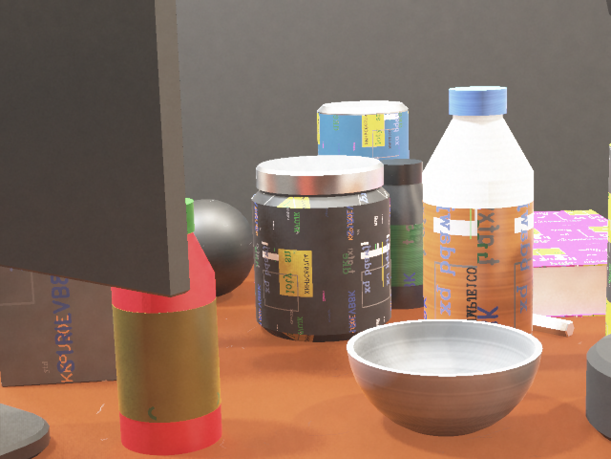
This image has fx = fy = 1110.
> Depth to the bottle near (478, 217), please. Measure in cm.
56.6
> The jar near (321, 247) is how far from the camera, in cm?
62.7
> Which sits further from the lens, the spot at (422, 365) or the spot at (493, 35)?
spot at (493, 35)
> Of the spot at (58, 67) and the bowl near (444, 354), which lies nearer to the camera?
spot at (58, 67)
